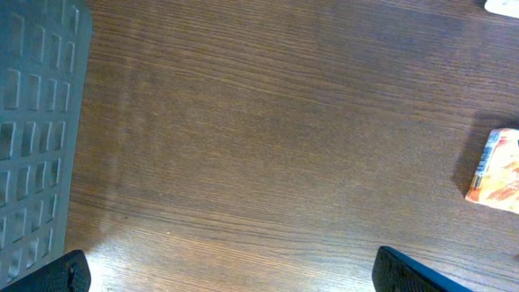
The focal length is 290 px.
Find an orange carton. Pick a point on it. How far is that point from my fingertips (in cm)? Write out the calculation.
Where the fingertips would meet: pixel (231, 264), depth ≈ 9.5 cm
Orange carton: pixel (494, 189), depth ≈ 27.9 cm
Ahead = object depth - fingertip depth = 27.9 - 9.5 = 18.4 cm
Right of the fingertips ≈ 25.4 cm
Down from the fingertips ≈ -0.7 cm
Total distance = sqrt(ahead^2 + right^2 + down^2) = sqrt(18.4^2 + 25.4^2 + (-0.7)^2) = 31.4 cm
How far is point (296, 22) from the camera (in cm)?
30.0
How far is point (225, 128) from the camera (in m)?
0.317
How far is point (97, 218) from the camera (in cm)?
33.9
